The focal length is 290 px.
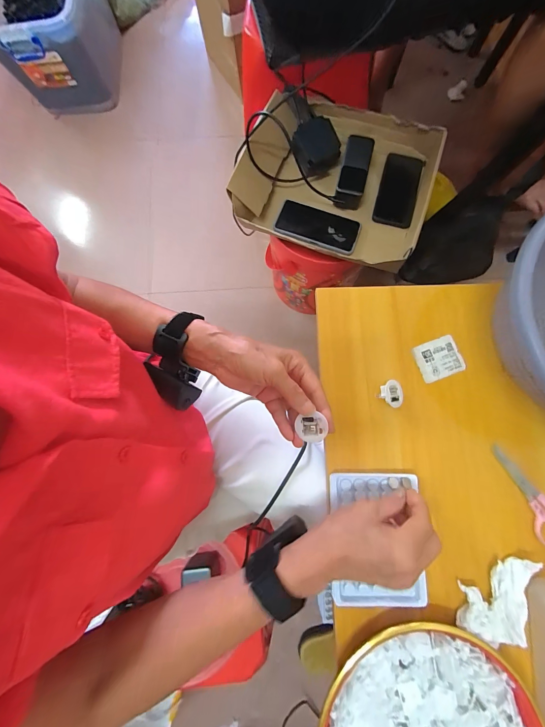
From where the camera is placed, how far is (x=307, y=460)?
15.40 inches

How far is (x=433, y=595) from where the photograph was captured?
0.34m

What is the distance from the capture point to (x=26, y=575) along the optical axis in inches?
6.85

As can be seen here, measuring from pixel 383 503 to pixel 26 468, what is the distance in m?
0.29

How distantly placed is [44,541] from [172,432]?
0.509ft

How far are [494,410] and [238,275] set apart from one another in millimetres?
1057

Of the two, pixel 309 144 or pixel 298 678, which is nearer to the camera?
pixel 309 144

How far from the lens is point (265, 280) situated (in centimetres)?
119.3

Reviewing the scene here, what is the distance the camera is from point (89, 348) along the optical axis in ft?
0.77

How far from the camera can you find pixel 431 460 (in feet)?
1.24

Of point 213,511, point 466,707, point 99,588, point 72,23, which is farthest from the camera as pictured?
point 72,23

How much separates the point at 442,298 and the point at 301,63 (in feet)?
1.61

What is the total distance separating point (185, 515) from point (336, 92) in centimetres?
80.8

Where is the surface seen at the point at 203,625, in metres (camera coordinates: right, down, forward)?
(-0.056, 0.216, 0.261)

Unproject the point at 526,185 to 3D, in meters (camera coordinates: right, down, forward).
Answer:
(0.489, -0.345, 0.504)

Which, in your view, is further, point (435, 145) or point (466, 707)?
point (435, 145)

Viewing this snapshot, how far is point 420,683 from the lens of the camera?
310 mm

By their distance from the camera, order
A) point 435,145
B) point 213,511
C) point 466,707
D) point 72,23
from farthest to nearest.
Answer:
point 72,23 → point 435,145 → point 213,511 → point 466,707

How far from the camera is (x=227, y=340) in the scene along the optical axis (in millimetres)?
278

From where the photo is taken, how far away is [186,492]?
326 mm

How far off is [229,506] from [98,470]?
0.26 m

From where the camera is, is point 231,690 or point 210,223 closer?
point 231,690

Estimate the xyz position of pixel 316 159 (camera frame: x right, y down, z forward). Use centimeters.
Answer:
(9.0, -41.0, 53.4)
